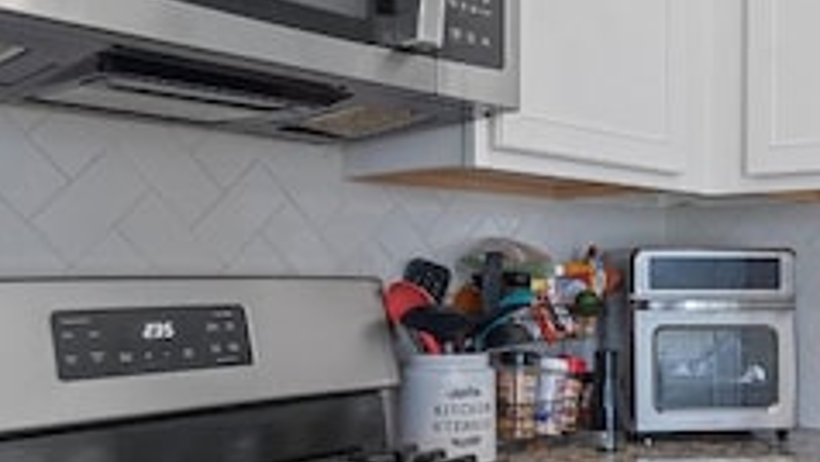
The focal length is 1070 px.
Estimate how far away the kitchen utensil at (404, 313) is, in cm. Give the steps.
Edge pixels: (403, 279), (415, 354)
True size ≈ 12.0 cm
Size in the image = √((415 - 403)² + (354 - 279)²) = 76 px
Depth = focal length · true size / size in the image = 1070 · 12.0 / 76 = 168.9 cm
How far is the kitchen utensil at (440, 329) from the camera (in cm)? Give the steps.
Edge pixels: (403, 325), (478, 325)
True size ≈ 12.0 cm
Size in the image = 478 - 403 = 75 px
Depth = focal length · true size / size in the image = 1070 · 12.0 / 75 = 171.2 cm
